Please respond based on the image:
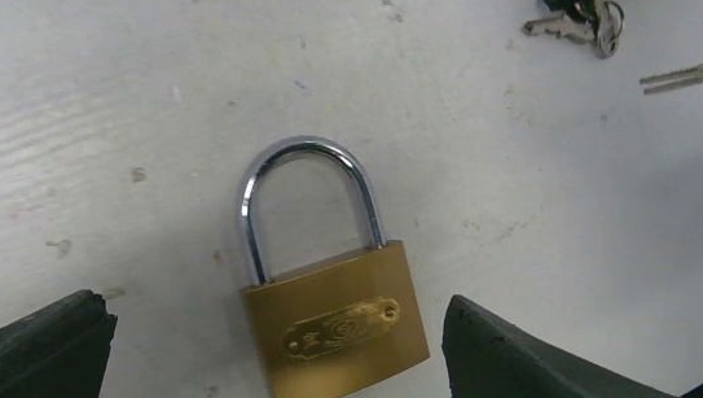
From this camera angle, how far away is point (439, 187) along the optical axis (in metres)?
0.246

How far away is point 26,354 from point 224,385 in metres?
0.122

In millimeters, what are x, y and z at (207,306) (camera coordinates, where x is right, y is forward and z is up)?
(-55, 207, -41)

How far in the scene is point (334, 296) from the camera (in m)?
0.212

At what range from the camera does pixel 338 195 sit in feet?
0.749

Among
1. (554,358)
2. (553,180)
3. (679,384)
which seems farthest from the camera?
(679,384)

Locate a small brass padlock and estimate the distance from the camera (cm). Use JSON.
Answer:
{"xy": [338, 331], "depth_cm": 21.1}

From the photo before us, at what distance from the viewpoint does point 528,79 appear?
0.868ft

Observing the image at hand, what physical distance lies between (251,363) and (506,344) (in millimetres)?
132

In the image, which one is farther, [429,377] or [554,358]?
[429,377]

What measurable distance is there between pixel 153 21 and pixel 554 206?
19.1 centimetres

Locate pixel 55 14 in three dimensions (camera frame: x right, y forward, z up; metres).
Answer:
(-0.103, 0.189, 0.064)

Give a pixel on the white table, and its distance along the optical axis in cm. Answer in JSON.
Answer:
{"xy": [4, 117], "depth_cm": 18.2}

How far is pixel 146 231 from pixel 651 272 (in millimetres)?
244

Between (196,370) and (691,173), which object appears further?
(691,173)

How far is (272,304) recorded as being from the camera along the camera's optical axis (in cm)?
20.5

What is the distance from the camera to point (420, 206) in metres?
0.243

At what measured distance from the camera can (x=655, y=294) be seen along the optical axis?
294 mm

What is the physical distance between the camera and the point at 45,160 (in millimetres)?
186
